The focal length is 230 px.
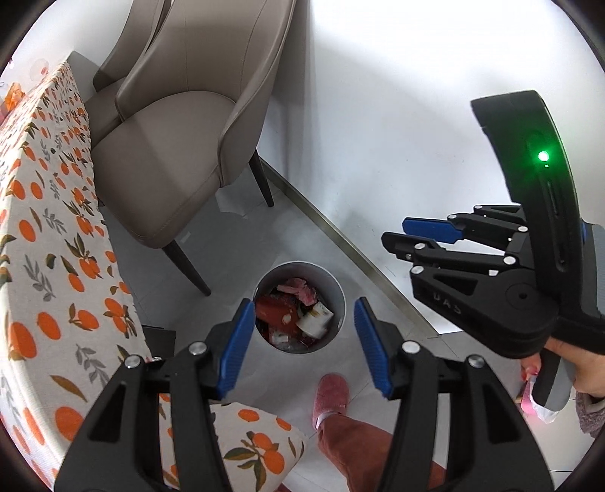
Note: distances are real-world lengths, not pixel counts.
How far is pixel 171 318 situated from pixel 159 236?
1.557 ft

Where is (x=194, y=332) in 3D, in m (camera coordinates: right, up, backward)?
(-0.380, -0.303, -0.704)

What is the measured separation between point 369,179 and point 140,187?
1.763 ft

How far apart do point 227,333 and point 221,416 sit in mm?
136

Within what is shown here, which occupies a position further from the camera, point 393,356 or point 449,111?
point 449,111

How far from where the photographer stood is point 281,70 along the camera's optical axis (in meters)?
0.49

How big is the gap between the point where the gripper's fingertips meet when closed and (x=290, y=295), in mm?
580

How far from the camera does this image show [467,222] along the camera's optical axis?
0.14 meters

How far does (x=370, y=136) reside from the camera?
1.501 ft

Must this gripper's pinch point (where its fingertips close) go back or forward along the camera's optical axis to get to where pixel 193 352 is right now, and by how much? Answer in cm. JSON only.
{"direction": "back", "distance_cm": 6.0}

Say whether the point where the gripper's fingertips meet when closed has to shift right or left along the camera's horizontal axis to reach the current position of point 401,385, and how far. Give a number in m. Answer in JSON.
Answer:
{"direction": "right", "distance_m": 0.032}

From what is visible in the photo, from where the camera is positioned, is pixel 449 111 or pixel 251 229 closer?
pixel 449 111

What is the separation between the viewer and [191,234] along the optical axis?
2.760 ft

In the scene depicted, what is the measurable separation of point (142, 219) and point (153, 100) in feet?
1.48

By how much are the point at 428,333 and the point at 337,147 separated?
752mm

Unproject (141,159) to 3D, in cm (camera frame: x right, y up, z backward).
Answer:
(-37.9, 20.1, -41.7)

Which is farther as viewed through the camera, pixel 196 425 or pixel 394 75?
pixel 394 75

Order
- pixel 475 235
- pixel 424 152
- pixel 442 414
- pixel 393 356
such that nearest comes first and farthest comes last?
pixel 393 356 → pixel 475 235 → pixel 424 152 → pixel 442 414

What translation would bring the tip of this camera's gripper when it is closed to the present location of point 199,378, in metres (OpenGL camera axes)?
(-0.034, -0.008, 0.070)

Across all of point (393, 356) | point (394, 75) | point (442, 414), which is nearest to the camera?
point (393, 356)

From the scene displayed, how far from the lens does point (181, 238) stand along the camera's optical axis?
2.722 feet

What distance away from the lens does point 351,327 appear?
78.1 cm

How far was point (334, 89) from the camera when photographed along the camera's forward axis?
43.3 cm

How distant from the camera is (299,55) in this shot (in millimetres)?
415

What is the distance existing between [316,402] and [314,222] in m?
0.67

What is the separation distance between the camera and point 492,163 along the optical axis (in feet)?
0.91

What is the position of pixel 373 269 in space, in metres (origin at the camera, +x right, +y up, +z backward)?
(0.250, -0.084, -0.804)
